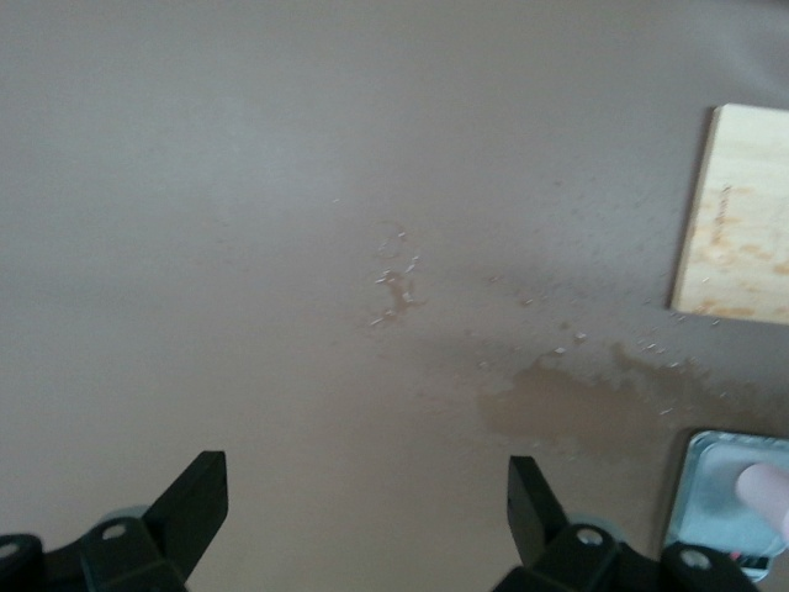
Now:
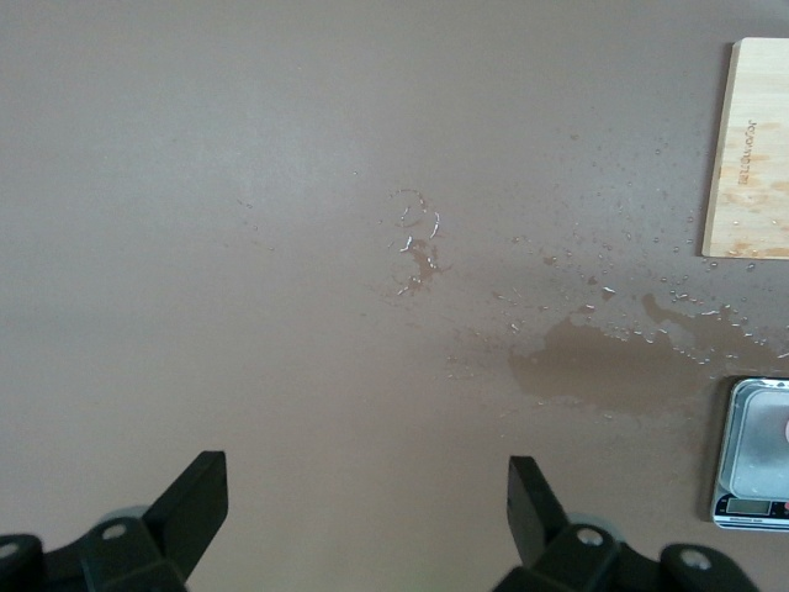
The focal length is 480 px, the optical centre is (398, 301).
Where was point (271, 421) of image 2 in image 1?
[231, 444]
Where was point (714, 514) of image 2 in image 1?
hidden
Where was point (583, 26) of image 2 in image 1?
[574, 76]
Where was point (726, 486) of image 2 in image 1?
[677, 533]
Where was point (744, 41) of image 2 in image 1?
[725, 107]
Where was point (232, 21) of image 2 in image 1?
[220, 34]
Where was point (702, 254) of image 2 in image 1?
[670, 308]
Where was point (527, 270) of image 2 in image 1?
[501, 311]
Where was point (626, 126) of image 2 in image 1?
[609, 177]
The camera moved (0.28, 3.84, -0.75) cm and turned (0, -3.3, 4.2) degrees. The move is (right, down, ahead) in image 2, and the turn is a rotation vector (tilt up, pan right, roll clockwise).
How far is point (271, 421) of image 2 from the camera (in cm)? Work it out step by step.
Match in image 1: (231, 444)
Lens distortion: small
Corrected for the turn = (231, 444) rotated by (0, 3.3, -4.2) degrees = (272, 452)
Parallax in y = 452 - 421 = 31 px
Pixels from centre = 452 - 301 = 151 px
Depth = (focal length * move down - pixels from centre * move ahead) / parallax = (480 * 3.84 - 151 * (-0.75)) / 31 = (1843.2 - (-113.25)) / 31 = 1956.45 / 31 = 63.1 cm
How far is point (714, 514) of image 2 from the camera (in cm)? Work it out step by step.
Match in image 1: hidden, so can't triangulate
Depth by eye: about 60.9 cm
